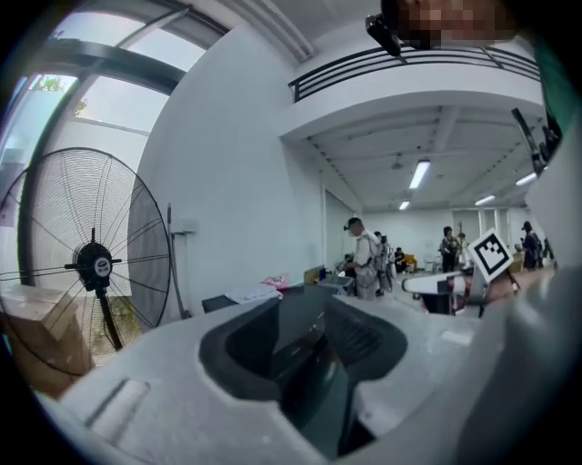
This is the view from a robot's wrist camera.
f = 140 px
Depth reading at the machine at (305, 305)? roughly 57.9 cm
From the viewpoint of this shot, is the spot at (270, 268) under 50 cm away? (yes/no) no
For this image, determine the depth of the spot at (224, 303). roughly 55.7 cm
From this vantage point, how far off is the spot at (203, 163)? roughly 79.2 cm
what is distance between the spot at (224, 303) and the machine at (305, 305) roughly 38.2 cm
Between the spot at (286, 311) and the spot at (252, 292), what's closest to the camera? the spot at (286, 311)
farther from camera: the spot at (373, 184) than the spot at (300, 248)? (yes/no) yes
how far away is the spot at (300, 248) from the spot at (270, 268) roughly 55.2 cm
